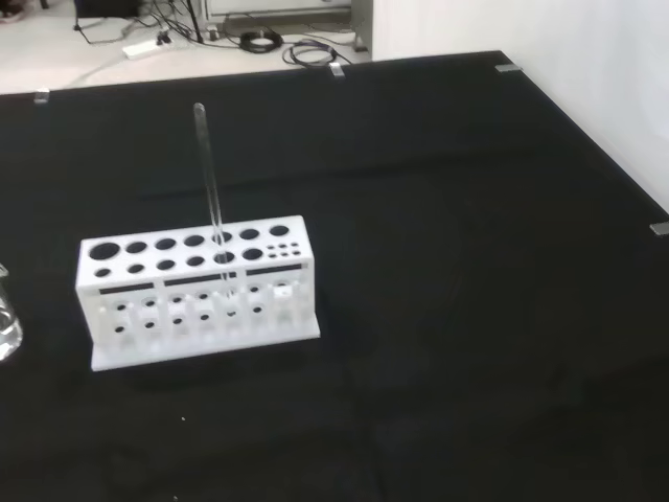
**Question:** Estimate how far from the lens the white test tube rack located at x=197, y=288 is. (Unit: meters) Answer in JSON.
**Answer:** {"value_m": 0.644}

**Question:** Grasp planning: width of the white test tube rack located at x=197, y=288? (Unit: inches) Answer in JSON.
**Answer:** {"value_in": 5.2}

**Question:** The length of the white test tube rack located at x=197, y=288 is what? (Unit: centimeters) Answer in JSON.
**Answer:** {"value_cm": 22.9}

